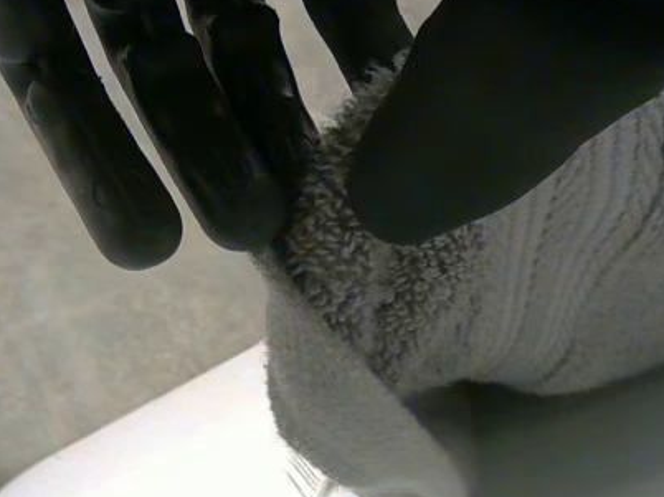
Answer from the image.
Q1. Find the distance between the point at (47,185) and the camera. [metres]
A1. Somewhere near 0.626 metres.

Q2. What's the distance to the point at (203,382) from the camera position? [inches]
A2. 25.3 inches, roughly.

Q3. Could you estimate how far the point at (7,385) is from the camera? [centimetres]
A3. Estimated at 63.7 centimetres.

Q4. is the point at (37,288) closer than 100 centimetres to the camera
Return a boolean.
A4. true

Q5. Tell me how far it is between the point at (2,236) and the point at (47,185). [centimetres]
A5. Approximately 6.6 centimetres.

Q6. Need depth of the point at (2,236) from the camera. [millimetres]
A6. Estimated at 623 millimetres.

